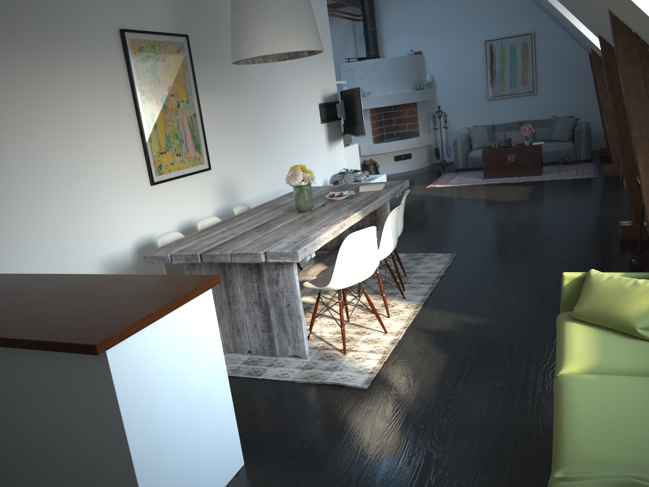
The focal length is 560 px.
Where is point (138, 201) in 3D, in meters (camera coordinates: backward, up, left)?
(-4.35, 0.32, 1.44)

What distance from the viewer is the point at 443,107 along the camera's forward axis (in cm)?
1205

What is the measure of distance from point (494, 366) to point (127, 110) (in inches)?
125

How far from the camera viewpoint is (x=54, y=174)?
144 inches

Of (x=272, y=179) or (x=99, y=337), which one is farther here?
(x=272, y=179)

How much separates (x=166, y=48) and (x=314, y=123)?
9.46 feet

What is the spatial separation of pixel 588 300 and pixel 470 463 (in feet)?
3.00

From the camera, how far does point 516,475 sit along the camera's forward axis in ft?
7.58

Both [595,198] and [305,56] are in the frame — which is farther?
[595,198]

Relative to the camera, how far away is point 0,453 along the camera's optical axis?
2.31 metres

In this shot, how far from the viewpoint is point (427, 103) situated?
1207 cm

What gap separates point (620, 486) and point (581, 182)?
7.35 metres

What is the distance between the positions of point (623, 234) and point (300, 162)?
3607 millimetres

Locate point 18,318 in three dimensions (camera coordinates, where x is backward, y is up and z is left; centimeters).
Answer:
(-221, -30, 120)

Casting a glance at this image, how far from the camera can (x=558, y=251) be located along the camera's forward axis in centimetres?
514

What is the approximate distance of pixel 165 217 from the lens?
15.2ft

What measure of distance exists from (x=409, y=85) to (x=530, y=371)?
9.33 metres

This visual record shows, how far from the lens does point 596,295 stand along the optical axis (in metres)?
2.55

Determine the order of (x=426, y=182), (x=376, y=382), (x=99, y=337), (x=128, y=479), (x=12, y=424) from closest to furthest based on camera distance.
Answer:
(x=99, y=337) → (x=128, y=479) → (x=12, y=424) → (x=376, y=382) → (x=426, y=182)

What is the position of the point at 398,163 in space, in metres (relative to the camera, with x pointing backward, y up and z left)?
(-11.68, 1.65, -1.53)

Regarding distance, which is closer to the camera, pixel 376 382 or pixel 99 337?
pixel 99 337

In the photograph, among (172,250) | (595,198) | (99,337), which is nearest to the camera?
(99,337)

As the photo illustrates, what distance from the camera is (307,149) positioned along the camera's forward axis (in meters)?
7.05
